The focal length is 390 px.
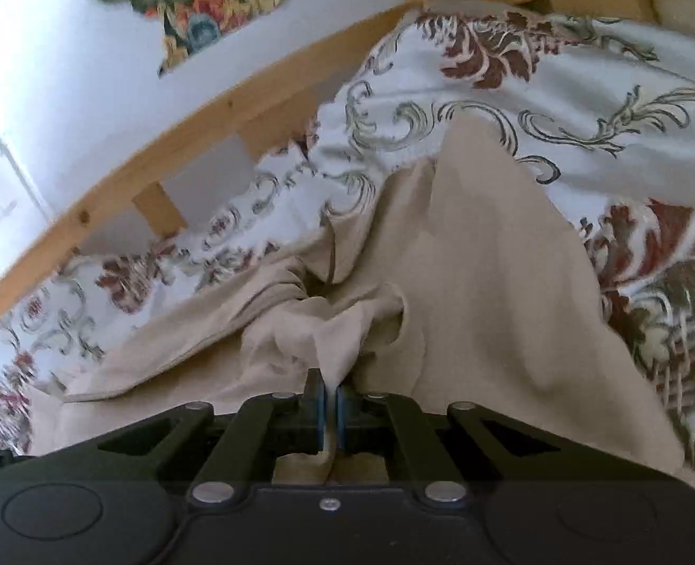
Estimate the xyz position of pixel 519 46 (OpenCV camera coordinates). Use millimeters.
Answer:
(138, -186, 250)

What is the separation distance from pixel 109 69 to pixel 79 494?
2.149 ft

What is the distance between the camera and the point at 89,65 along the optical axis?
1.508ft

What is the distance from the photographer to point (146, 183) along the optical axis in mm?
511

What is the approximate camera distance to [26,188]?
512 millimetres

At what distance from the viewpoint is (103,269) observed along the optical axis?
520 millimetres

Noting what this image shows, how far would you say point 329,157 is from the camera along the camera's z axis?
0.370 meters

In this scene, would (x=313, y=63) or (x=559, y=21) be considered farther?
(x=313, y=63)

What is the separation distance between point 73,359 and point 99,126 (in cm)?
36.6

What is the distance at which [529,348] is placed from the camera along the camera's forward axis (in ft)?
0.492

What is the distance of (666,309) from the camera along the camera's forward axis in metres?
0.113

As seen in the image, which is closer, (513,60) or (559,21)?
(513,60)

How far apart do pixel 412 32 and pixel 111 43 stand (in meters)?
0.467

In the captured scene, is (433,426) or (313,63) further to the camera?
(313,63)

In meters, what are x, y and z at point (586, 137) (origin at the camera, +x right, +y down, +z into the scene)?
(0.159, -0.095, 0.213)

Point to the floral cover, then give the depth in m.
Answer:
(617, 92), 0.190 m

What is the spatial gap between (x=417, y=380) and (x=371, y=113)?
260 mm

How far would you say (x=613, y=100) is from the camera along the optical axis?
194 millimetres
